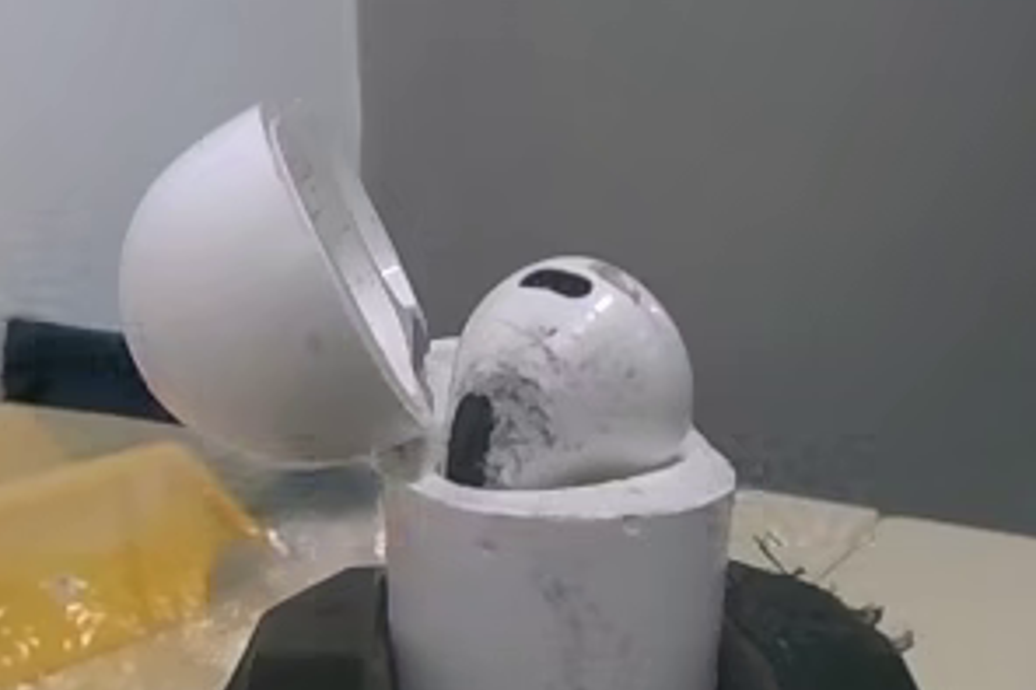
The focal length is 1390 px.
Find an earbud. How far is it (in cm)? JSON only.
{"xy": [572, 383], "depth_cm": 7.6}
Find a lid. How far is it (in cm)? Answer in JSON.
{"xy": [274, 330], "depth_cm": 7.5}
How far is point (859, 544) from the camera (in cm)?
67.6
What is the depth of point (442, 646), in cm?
7.9
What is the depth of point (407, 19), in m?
0.933
